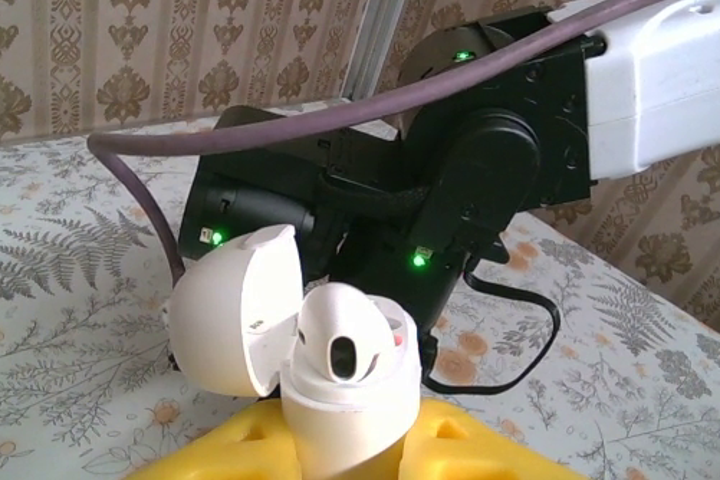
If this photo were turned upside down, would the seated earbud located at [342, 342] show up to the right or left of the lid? Left
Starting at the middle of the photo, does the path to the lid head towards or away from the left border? Towards
